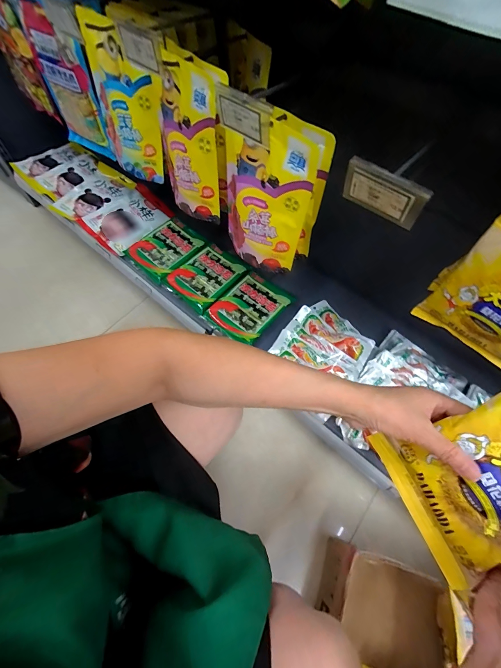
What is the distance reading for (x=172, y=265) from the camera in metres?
0.750

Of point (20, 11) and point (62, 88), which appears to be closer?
point (20, 11)

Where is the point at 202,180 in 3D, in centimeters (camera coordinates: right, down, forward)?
(-8.4, -26.9, 51.8)

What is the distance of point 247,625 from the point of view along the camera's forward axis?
251 mm

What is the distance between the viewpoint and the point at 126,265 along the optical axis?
770 millimetres

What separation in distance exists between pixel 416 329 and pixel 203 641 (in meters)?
0.652

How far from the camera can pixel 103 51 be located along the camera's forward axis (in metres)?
0.498

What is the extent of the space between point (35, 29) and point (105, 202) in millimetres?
346

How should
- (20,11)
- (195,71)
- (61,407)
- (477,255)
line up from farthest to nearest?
(20,11) → (195,71) → (477,255) → (61,407)

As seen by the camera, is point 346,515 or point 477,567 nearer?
point 477,567

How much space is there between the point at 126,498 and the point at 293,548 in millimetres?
440

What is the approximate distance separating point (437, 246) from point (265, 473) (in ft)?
2.042

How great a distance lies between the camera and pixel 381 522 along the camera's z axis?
62.2 centimetres

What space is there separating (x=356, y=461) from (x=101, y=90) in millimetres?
858

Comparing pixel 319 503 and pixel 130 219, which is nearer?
pixel 319 503

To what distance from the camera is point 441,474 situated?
0.936 ft

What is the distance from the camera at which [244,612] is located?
0.842ft

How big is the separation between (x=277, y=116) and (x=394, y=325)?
0.513m

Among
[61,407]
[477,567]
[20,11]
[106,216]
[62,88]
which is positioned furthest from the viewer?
[106,216]

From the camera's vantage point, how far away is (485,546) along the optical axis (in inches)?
10.17

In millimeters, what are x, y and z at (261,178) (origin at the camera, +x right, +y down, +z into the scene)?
(16, -232, 441)

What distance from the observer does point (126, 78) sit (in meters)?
0.503

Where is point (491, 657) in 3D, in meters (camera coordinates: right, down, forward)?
(0.175, 0.235, 0.215)
